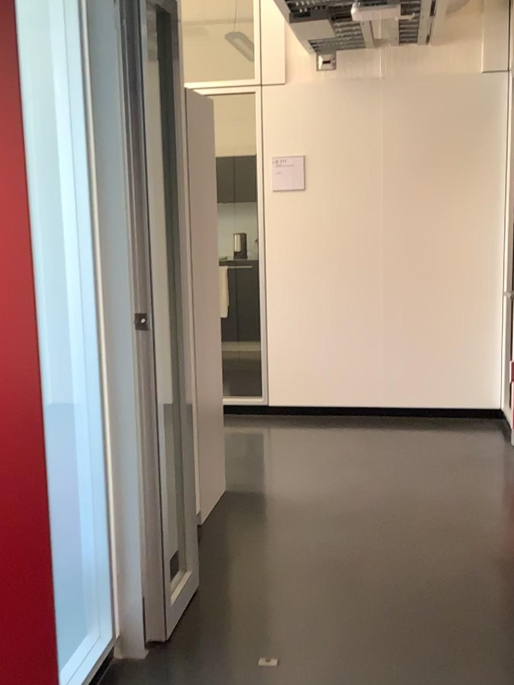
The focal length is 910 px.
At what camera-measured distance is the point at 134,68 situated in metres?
2.72

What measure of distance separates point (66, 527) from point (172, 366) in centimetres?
84

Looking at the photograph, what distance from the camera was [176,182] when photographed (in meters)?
3.28

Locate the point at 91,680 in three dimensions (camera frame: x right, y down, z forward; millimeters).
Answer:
(-483, 990, 2628)

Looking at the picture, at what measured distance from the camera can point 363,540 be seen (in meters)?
3.79

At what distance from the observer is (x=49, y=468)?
2.37 m

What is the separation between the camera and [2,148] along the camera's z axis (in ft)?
6.69

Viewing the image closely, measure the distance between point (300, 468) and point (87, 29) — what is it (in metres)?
2.84

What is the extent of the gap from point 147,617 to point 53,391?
33.4 inches

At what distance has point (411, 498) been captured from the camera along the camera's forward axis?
4.30 m

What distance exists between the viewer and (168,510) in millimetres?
3136

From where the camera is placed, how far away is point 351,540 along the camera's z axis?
3798 millimetres

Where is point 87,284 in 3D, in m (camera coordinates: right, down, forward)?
(-0.50, -0.17, 2.66)

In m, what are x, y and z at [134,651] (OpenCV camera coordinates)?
(-0.39, 0.98, 2.84)

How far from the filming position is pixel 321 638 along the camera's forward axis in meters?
2.95
